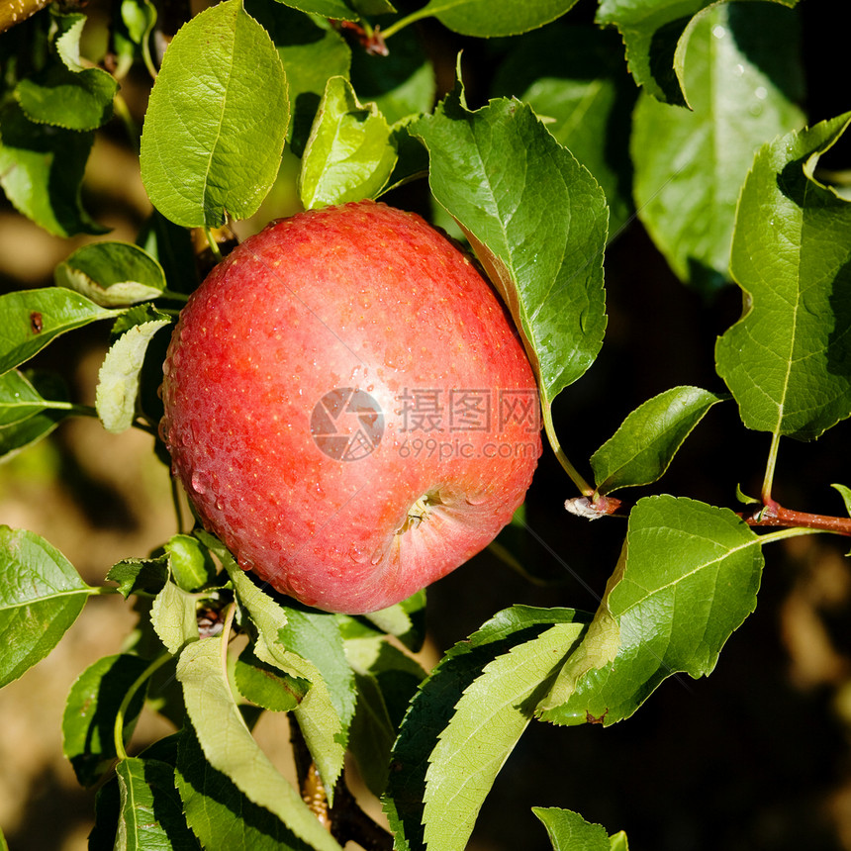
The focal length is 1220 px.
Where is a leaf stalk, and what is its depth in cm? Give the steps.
Pixel: (129, 698)
Edge pixels: (115, 751), (162, 653)
Apparent size = √((162 - 115)² + (751 - 653)²) = 109 px
Physical size ≈ 2.5 cm
Depth = focal length × physical size / apparent size = 1220 × 2.5 / 109 = 28.0 cm
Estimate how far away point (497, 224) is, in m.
0.248
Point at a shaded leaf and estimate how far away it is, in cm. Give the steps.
Pixel: (526, 228)
Edge pixels: (458, 91), (589, 364)
Apparent size = √((589 - 458)² + (364 - 91)²) = 303 px
Physical size ≈ 6.1 cm
Depth = focal length × physical size / apparent size = 1220 × 6.1 / 303 = 24.6 cm
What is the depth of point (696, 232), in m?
0.323
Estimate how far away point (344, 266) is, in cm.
23.5
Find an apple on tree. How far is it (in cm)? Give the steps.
Pixel: (351, 406)
Edge pixels: (313, 213), (390, 605)
Apparent size = √((390 - 313)² + (605 - 213)²) = 399 px
Physical size ≈ 7.7 cm
Depth = focal length × physical size / apparent size = 1220 × 7.7 / 399 = 23.5 cm
